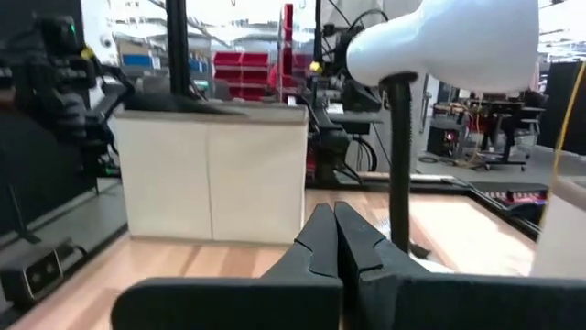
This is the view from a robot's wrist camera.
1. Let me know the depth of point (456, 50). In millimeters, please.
Roughly 246 mm.
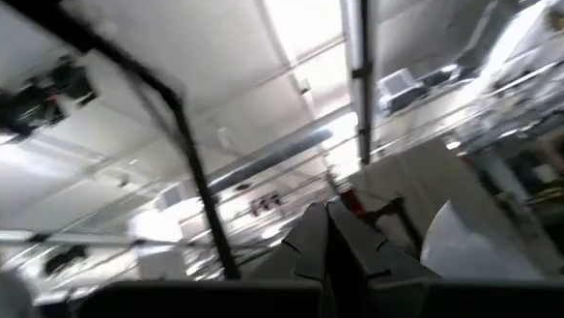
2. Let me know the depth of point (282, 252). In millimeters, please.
Roughly 69 mm.
